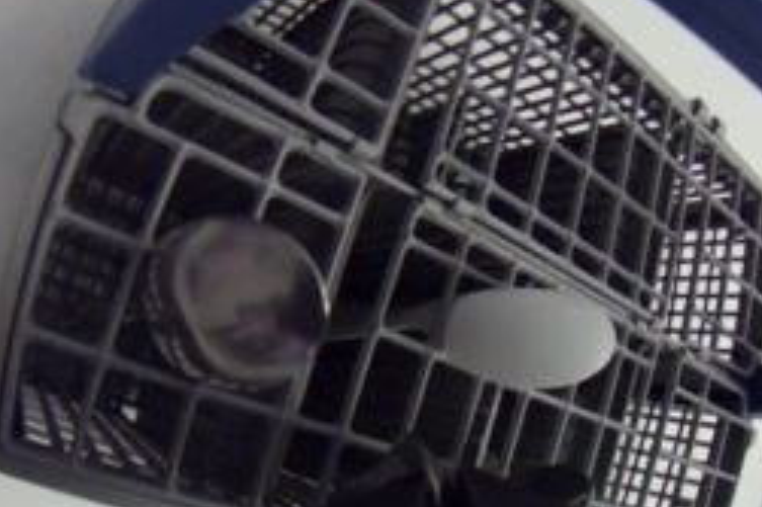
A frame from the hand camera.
- Actual length of the spoon bowl at (523, 335), please. Report lengths in m. Format: JSON
- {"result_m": 0.04}
